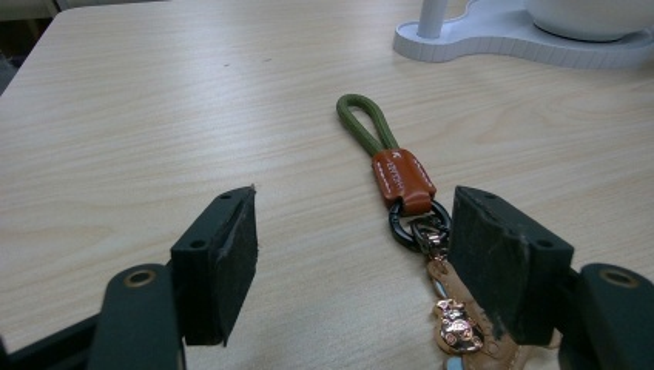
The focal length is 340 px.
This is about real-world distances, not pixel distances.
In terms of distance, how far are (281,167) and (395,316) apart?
9.6 centimetres

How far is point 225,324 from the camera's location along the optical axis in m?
0.073

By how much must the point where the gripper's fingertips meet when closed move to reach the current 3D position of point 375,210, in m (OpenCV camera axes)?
(0.014, 0.005, 0.047)

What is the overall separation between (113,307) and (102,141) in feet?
0.564

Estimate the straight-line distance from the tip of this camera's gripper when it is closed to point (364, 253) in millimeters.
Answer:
36

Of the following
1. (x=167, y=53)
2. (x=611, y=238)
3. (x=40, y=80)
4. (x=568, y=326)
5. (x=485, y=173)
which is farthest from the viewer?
(x=167, y=53)

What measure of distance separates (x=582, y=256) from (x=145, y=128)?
0.783 feet

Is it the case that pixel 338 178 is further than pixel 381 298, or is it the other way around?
pixel 338 178

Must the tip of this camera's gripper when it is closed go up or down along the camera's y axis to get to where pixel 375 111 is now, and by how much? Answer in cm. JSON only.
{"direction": "up", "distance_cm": 5.3}

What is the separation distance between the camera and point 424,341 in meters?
0.116

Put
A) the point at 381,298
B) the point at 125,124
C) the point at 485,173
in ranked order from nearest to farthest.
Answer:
the point at 381,298, the point at 485,173, the point at 125,124

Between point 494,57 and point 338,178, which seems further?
point 494,57

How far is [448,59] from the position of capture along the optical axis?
0.286 m

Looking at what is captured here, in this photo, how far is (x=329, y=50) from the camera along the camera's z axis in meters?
0.297

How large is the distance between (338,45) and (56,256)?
26.0 centimetres

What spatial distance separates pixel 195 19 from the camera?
0.346m

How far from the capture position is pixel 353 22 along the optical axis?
0.351 m

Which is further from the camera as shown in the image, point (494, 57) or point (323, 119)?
point (494, 57)

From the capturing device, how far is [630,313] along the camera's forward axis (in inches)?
2.09

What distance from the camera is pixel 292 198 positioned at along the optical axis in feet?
0.541

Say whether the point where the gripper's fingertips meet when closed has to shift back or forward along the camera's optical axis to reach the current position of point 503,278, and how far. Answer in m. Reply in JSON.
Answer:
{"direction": "back", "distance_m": 0.039}

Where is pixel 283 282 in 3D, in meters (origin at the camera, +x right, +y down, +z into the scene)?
(-0.017, 0.038, 0.131)

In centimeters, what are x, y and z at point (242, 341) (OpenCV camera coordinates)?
(-2.9, 5.4, 11.4)

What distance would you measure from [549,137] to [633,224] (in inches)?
2.75

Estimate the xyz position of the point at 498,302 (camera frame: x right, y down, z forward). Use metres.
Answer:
(0.039, 0.027, 0.076)

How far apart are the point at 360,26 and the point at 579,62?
0.198m

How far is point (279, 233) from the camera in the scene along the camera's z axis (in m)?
0.148
